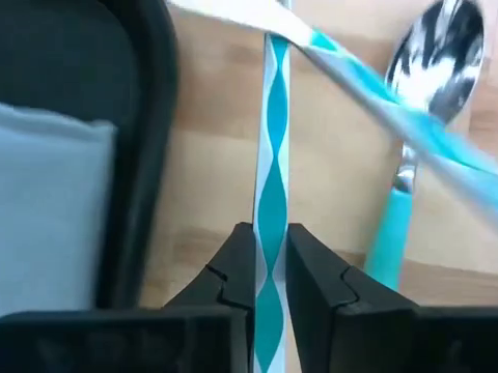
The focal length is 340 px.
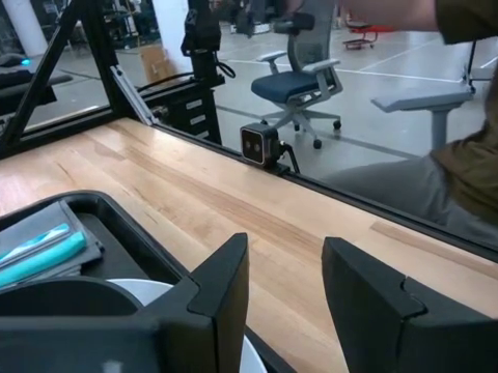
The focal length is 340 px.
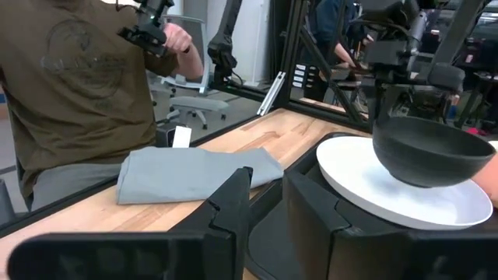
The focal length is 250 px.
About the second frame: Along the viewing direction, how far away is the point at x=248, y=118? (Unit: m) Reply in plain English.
Looking through the camera, the point at x=248, y=118 is about 2.850 m away.

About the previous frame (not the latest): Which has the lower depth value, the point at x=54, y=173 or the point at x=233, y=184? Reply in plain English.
Between the point at x=233, y=184 and the point at x=54, y=173, the nearer to the camera turns out to be the point at x=233, y=184.

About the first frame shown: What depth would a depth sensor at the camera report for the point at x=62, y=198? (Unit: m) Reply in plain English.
Along the camera's viewing axis, the point at x=62, y=198 is 0.148 m out.

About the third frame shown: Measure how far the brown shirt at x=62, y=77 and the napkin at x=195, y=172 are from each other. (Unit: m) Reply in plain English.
The estimated distance from the napkin at x=195, y=172 to the brown shirt at x=62, y=77 is 0.407 m.

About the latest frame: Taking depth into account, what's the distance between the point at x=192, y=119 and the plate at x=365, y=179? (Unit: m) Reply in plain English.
The direct distance between the point at x=192, y=119 and the plate at x=365, y=179 works out to 2.761 m.

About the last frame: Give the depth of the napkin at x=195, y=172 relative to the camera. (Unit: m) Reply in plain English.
The napkin at x=195, y=172 appears at a camera distance of 0.402 m.

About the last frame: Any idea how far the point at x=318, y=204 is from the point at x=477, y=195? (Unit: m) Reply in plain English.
The real-world distance between the point at x=318, y=204 and the point at x=477, y=195 is approximately 0.461 m.

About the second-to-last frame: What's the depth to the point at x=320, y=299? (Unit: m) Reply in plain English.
The point at x=320, y=299 sits 0.247 m from the camera.

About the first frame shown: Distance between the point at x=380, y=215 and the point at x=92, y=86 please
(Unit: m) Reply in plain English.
The Euclidean distance from the point at x=380, y=215 to the point at x=92, y=86 measures 0.146 m.

